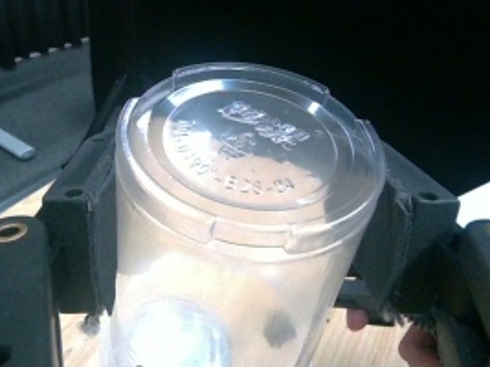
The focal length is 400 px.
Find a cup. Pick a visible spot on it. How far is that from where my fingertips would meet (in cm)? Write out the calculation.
Where the fingertips would meet: pixel (230, 170), depth ~ 11.2 cm
Cup: pixel (250, 160), depth ~ 7.9 cm
Ahead = object depth - fingertip depth = 7.9 - 11.2 = -3.3 cm
Right of the fingertips ~ 0.1 cm
Down from the fingertips ~ -0.4 cm
Straight-line distance = sqrt(ahead**2 + right**2 + down**2) = sqrt((-3.3)**2 + 0.1**2 + (-0.4)**2) = 3.3 cm
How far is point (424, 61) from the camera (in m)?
0.83
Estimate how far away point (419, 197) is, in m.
0.07
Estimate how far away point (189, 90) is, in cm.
9.5
